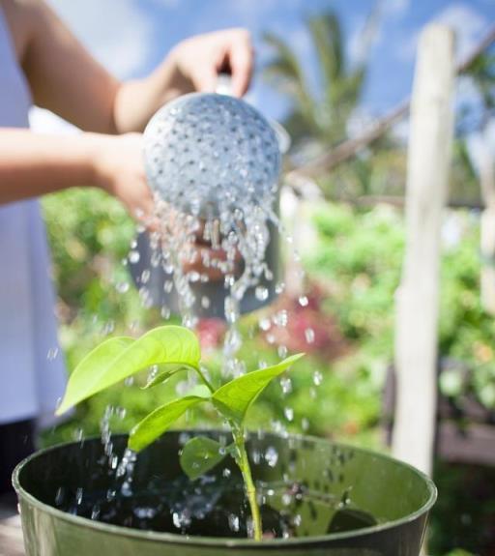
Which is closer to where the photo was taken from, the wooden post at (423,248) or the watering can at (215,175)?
The watering can.
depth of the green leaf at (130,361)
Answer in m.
0.77 metres.
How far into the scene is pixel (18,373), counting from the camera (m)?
1.59 metres.
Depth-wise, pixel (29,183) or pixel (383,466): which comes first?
Pixel (383,466).
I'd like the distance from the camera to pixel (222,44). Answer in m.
1.44 metres.
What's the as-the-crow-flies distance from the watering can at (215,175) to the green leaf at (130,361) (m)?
0.41 metres.
